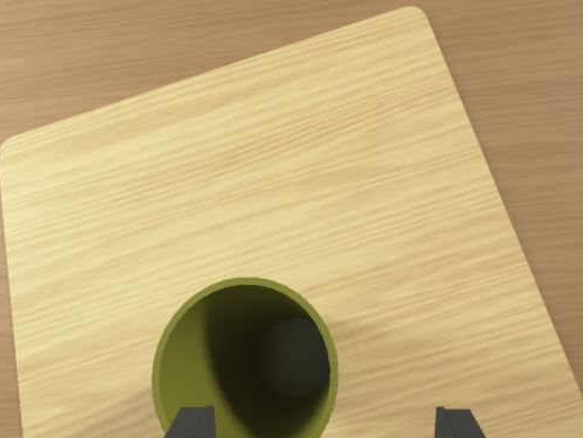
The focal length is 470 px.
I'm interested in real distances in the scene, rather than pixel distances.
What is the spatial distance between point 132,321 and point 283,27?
23.0cm

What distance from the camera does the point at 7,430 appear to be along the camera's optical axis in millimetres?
311

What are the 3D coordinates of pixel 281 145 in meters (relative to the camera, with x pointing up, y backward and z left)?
(0.050, -0.318, 0.007)

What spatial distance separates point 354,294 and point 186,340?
0.12m

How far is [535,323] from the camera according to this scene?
263mm

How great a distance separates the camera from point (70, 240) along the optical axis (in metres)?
0.33

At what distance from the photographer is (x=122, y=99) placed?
0.35 meters

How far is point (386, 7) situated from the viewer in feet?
1.08

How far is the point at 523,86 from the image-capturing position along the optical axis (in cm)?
29.7

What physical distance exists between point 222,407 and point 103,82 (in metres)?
0.26

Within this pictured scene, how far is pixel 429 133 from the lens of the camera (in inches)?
11.81

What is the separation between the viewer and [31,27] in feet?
1.26

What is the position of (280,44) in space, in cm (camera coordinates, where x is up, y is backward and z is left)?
(12.7, -33.8, 0.8)

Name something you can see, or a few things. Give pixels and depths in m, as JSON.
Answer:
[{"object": "cup", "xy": [249, 374], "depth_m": 0.266}]
